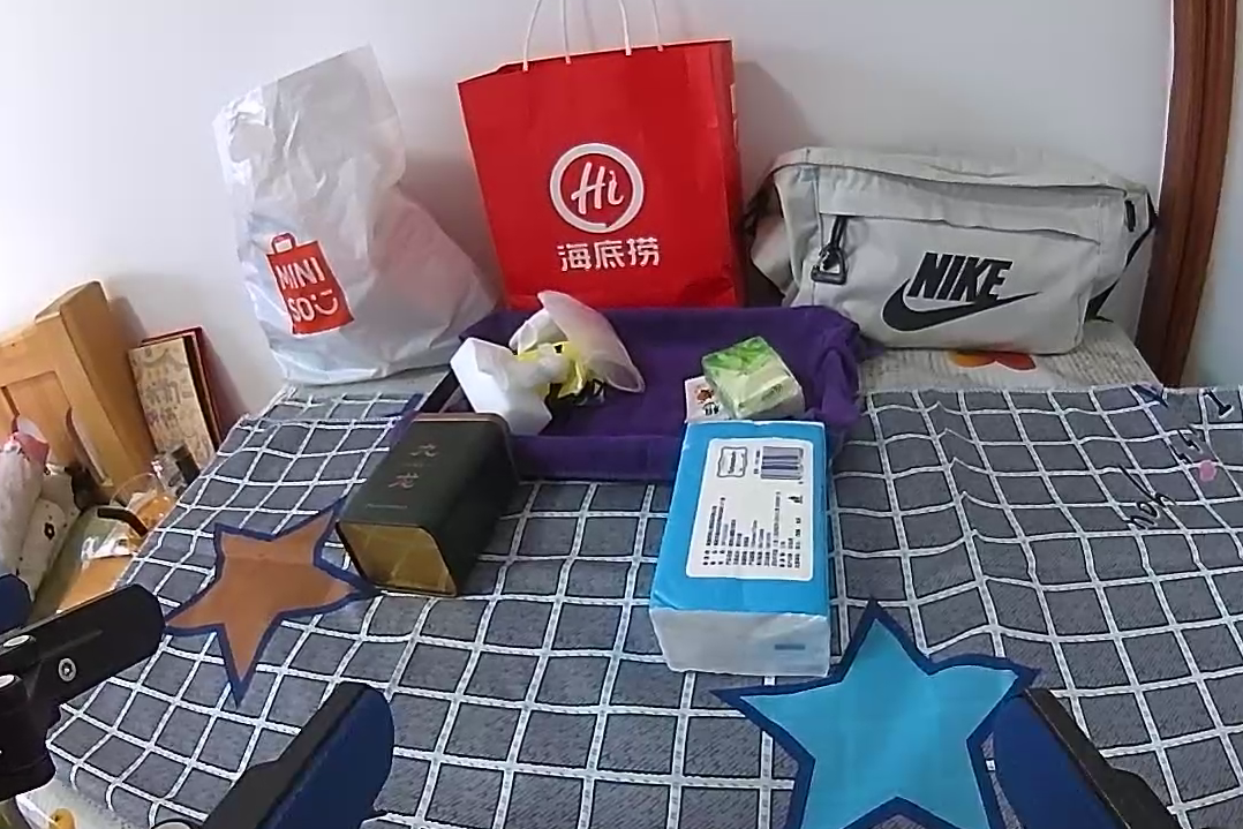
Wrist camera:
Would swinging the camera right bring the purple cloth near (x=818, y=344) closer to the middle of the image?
Yes.
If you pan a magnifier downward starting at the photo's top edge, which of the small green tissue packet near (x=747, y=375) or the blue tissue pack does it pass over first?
The small green tissue packet.
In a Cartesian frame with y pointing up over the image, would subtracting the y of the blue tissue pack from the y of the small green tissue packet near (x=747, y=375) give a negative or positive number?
Positive.
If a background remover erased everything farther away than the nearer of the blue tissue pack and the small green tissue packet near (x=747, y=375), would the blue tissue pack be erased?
No.
